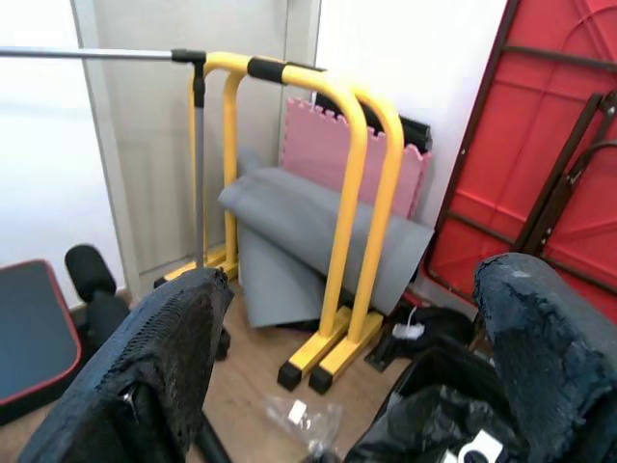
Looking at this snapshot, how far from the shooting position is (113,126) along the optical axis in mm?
1031

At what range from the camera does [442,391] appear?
0.796 m

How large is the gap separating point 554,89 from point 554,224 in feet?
0.959

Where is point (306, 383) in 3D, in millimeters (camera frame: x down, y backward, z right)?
(426, -1070, -7)

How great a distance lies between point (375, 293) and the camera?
105.6cm

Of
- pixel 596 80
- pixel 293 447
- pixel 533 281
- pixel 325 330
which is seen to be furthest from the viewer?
pixel 325 330

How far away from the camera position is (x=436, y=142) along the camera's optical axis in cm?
110.4

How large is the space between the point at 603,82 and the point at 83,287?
102.1 cm

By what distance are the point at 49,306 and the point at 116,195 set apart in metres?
0.556

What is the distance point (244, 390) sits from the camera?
3.402ft

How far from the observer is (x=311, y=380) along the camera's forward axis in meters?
1.051

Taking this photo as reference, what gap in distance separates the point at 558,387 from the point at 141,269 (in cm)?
141.9

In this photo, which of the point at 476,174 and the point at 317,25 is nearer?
the point at 476,174

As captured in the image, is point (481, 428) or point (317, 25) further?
point (317, 25)

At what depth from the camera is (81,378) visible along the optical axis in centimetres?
8.2

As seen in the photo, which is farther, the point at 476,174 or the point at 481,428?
the point at 476,174

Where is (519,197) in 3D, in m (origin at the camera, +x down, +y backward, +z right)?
(-0.072, -0.930, 0.502)

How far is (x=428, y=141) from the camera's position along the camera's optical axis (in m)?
1.102

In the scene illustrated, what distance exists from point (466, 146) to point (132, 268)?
3.346ft

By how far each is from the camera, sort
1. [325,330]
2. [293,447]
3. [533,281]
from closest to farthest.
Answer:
[533,281] < [293,447] < [325,330]

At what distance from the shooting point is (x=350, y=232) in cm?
95.6

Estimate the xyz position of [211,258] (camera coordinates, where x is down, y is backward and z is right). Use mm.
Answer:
(107, -1373, -340)

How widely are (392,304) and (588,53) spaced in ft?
2.288
